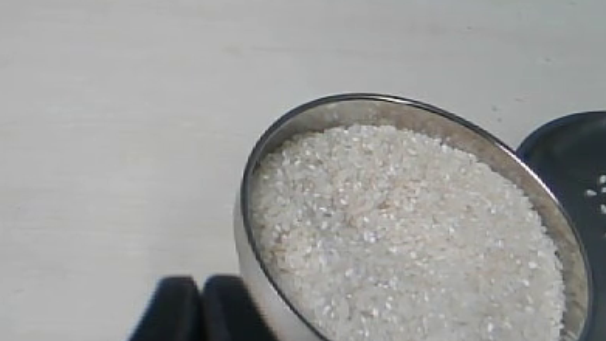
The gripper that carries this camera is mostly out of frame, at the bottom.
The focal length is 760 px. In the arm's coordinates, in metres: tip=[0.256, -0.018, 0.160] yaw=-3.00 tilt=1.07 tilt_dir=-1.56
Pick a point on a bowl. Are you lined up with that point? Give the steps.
Bowl: pixel (318, 337)
Where the gripper would land if lowered vertically: below the image
Gap right in the image ≈ 0.064 m
Gap up in the image ≈ 0.053 m
Image right, in the arm's axes = (cos(yaw), sin(yaw)) = (cos(-3.00), sin(-3.00)) = (-0.990, -0.141)
Image up, in the arm's axes = (-sin(yaw), cos(yaw)) = (0.141, -0.990)
Move = gap right × image right + gap up × image up = 0.064 × (-0.990, -0.141) + 0.053 × (0.141, -0.990) = (-0.056, -0.061) m
Goal = tip + move = (0.256, -0.018) + (-0.056, -0.061) = (0.200, -0.079) m
Distance to move = √((-0.056)² + (-0.061)²) = 0.083 m
Lined up (within 0.02 m)? 0.083 ≥ 0.02, so no
